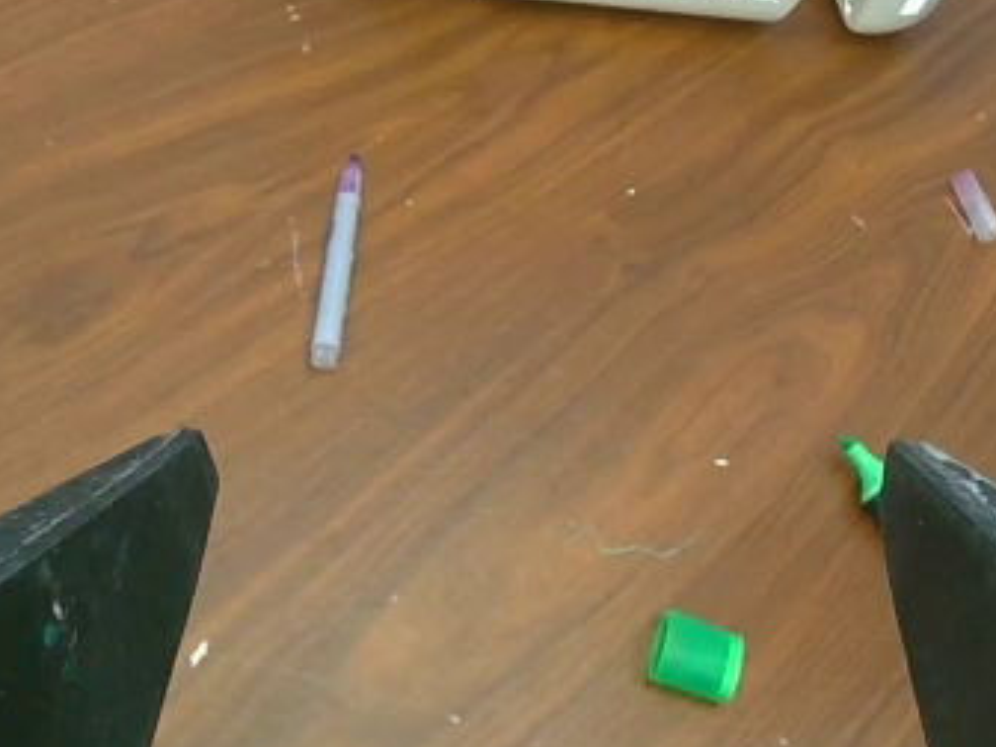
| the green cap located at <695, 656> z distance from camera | 41.5 cm. |
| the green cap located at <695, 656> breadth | 3.2 cm. |
